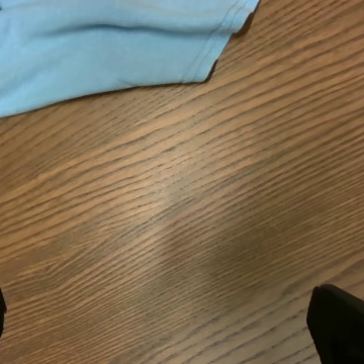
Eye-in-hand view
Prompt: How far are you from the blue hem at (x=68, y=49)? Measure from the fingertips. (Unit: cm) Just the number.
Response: 24.8

